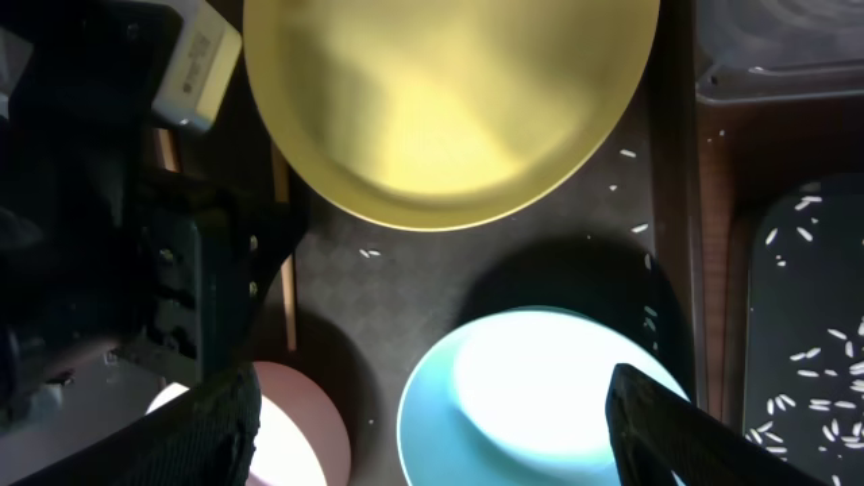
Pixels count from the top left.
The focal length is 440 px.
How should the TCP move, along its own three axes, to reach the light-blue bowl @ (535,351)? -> Right by 5.1 cm, down by 6.6 cm, forward by 9.9 cm
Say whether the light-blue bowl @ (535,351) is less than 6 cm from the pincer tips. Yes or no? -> No
